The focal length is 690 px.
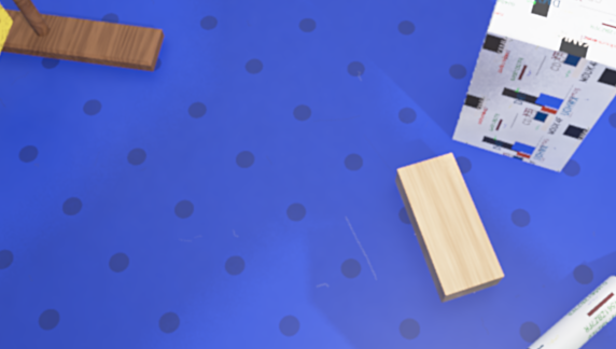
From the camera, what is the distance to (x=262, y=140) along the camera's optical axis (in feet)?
1.518

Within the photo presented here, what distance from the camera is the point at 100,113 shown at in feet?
1.563

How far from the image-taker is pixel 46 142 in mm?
470

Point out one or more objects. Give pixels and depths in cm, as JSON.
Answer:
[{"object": "box", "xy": [554, 50], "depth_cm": 33.5}, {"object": "block", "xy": [448, 227], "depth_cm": 41.2}, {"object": "marker", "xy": [574, 330], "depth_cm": 38.7}]

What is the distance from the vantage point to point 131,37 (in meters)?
0.485

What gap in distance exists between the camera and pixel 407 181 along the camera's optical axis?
42.5 centimetres

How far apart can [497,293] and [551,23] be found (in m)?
0.166

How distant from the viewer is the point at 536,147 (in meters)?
0.425

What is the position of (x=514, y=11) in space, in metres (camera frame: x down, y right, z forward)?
(-0.083, 0.104, 0.343)

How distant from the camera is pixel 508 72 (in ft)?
1.200

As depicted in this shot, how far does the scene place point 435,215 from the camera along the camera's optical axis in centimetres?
41.6

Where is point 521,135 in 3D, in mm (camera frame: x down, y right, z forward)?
(-24, 131, 419)
